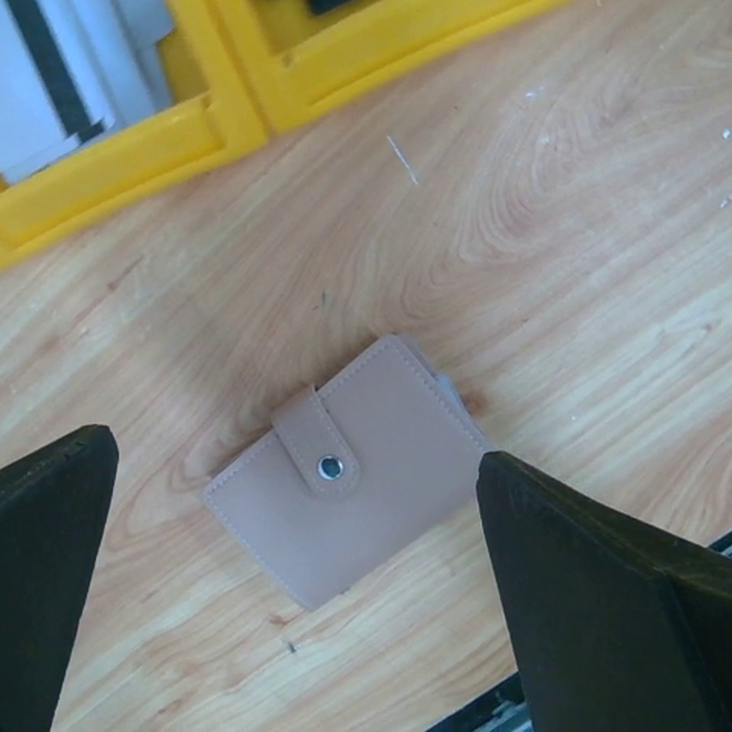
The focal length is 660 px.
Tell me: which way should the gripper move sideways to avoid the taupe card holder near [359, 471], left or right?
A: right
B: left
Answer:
B: left
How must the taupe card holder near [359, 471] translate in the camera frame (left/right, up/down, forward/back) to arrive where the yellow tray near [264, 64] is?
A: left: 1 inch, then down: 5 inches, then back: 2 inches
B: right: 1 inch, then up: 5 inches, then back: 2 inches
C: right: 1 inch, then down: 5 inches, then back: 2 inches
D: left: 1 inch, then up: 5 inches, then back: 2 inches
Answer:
D: left: 1 inch, then up: 5 inches, then back: 2 inches
